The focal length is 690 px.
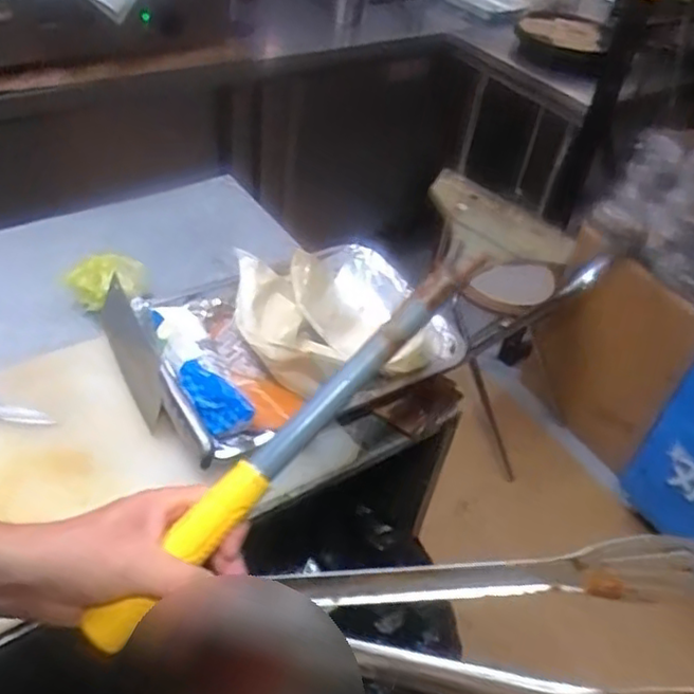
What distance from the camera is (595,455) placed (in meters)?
1.723

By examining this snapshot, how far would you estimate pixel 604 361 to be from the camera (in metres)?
1.733

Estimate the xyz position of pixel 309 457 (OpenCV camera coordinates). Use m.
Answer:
(-0.040, 0.118, 0.736)

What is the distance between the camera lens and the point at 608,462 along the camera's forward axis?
1.771 meters

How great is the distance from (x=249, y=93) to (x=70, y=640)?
113.8cm

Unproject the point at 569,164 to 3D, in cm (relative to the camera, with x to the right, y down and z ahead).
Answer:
(51.0, -41.8, 158.7)

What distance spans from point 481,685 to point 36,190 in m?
1.362

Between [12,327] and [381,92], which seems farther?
[381,92]

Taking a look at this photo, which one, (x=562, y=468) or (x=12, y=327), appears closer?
(x=12, y=327)

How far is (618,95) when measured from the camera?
1.608m

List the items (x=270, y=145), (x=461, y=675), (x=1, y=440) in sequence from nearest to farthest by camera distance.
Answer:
(x=461, y=675) < (x=1, y=440) < (x=270, y=145)

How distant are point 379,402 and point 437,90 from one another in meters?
1.039

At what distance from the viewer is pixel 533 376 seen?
1.955 m

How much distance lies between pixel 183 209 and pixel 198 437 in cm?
51.1

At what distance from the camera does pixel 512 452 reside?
164.2cm

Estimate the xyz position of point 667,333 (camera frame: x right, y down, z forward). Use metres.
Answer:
(0.700, -0.029, 1.514)

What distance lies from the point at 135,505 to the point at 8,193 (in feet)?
3.960

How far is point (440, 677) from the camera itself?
13.10 inches

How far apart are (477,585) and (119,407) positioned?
0.506 meters

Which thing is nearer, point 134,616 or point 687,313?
point 134,616

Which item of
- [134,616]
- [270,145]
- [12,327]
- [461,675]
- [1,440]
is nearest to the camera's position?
[461,675]

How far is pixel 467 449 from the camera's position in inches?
65.82

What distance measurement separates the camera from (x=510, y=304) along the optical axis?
1.478m
